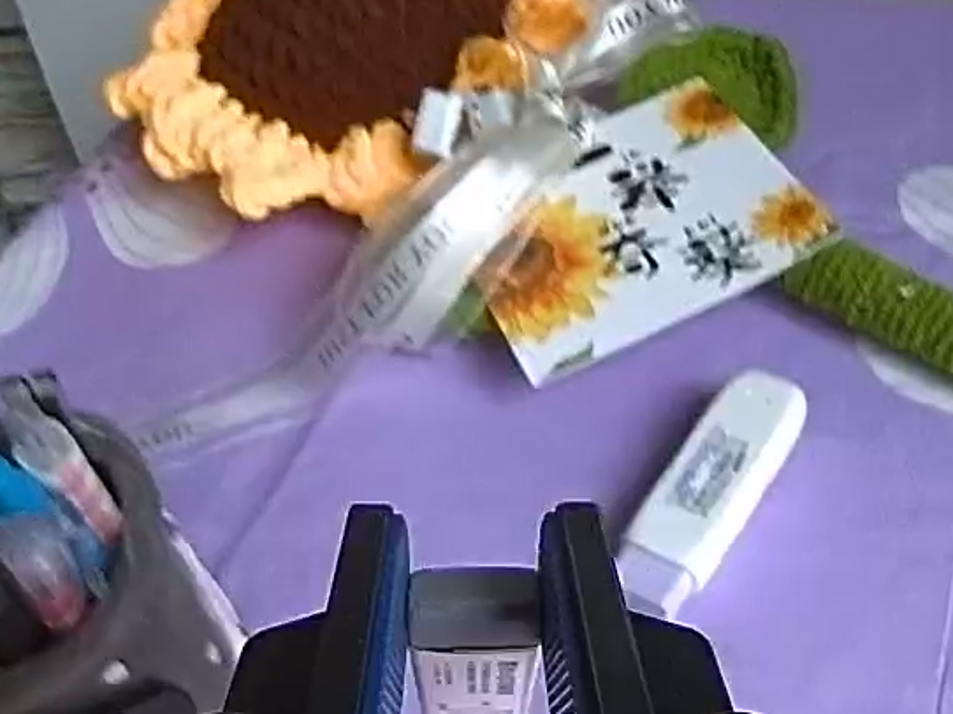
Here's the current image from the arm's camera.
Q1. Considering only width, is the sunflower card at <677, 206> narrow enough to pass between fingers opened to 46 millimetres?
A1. No

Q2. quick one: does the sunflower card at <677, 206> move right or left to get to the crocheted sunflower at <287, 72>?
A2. left

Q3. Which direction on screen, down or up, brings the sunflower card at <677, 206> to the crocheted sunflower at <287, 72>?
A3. up

